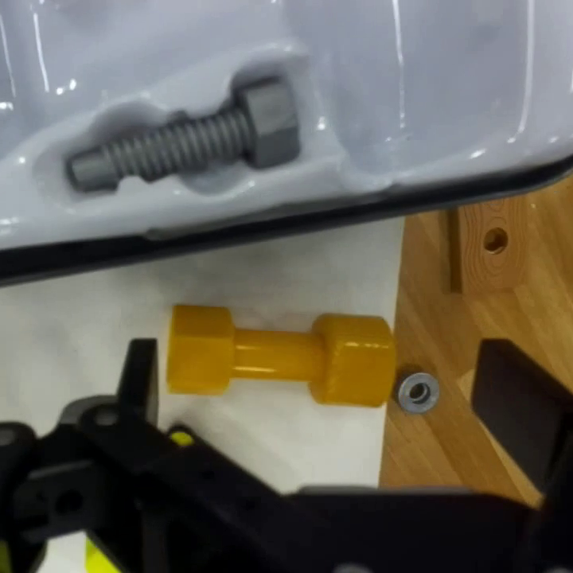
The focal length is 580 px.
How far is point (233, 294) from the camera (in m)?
0.19
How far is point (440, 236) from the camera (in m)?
0.32
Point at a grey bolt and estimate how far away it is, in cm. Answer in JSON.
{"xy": [185, 142], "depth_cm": 13.5}
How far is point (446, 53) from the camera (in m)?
0.15
